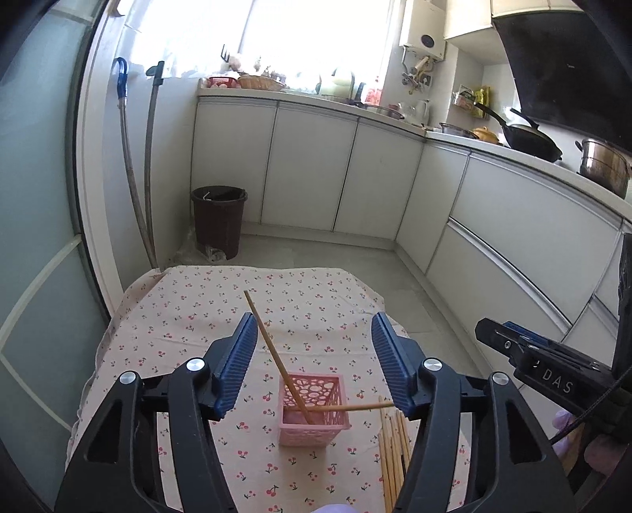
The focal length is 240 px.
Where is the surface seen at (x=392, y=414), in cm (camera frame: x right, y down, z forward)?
(12.6, 25.6, 32.5)

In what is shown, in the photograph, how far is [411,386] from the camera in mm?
70

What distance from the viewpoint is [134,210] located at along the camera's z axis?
18.52 inches

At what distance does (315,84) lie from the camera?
140.9cm

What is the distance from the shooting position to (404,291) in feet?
3.734

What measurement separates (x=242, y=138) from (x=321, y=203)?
53.2 cm

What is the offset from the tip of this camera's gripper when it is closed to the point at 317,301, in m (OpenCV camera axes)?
(0.003, 0.063, 0.412)

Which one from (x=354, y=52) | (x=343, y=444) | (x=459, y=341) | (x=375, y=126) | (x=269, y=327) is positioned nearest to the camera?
(x=343, y=444)

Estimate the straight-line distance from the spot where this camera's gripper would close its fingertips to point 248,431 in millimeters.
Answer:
265

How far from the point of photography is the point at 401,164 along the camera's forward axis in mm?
1204

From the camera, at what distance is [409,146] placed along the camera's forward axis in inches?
45.54

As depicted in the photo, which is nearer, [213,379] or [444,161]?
[213,379]

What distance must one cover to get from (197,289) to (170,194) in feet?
2.037

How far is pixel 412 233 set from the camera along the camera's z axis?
1.269 meters

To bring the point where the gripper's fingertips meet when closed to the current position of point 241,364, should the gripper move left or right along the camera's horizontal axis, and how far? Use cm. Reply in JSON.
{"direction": "left", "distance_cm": 3.0}

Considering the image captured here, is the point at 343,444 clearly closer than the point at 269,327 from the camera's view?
Yes

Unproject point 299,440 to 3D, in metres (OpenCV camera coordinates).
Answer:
(-0.021, 0.229, 0.241)

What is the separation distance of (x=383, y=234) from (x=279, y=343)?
3.773ft

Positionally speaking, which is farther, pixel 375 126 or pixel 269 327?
pixel 375 126

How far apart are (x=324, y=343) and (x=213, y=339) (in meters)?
0.206

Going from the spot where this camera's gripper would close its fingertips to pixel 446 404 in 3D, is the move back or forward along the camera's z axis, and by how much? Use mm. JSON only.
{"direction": "back", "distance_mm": 75}

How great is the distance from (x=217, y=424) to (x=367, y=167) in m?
1.242

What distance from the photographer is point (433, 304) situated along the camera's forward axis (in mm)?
1083

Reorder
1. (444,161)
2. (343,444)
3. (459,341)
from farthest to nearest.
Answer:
1. (444,161)
2. (459,341)
3. (343,444)

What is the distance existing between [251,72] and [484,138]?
157.4 cm

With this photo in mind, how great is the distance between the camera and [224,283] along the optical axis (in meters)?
0.531

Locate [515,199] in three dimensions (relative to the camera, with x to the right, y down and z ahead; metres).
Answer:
(0.679, -0.198, 0.606)
